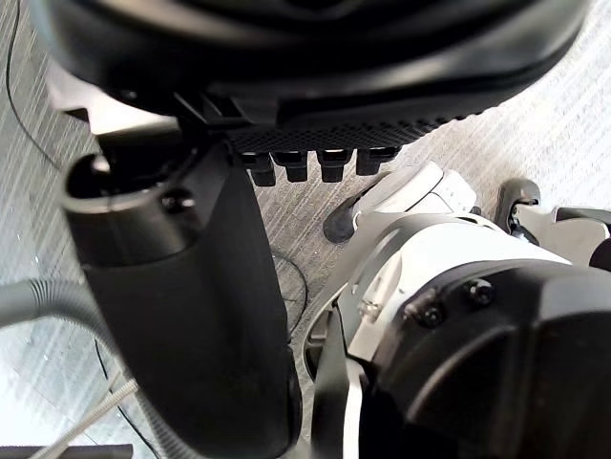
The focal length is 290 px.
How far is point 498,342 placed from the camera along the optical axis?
0.214 feet

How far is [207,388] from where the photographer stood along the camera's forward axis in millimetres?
61

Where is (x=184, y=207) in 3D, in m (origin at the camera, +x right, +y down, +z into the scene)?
(-0.021, -0.004, 0.048)

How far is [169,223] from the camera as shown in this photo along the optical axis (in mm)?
47

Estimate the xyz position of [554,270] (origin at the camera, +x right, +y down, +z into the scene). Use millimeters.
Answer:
(65, 10, 77)

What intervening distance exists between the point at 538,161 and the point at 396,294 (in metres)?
0.615

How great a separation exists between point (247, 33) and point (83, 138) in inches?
35.69

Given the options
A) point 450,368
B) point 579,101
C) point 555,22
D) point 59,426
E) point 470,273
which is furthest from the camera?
point 59,426

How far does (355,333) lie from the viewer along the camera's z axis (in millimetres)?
105

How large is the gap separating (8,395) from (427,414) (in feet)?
4.683

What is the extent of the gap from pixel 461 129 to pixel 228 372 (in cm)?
63.3

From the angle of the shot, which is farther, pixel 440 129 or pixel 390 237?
pixel 440 129

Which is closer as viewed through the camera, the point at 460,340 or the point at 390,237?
the point at 460,340

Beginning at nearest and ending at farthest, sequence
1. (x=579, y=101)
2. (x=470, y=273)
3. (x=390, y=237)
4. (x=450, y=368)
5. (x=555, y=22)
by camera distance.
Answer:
1. (x=555, y=22)
2. (x=450, y=368)
3. (x=470, y=273)
4. (x=390, y=237)
5. (x=579, y=101)

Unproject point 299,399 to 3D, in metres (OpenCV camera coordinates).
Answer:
(-0.004, 0.055, 0.095)

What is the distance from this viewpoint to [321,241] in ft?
2.144

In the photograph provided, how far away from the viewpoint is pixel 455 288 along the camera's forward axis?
0.273 ft

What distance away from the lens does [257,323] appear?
65 millimetres

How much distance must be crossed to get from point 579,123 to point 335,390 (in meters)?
0.695

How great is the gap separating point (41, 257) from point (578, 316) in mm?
1101

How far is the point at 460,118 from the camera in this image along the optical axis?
0.065m

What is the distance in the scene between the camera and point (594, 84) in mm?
510

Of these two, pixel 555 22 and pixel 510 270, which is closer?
pixel 555 22
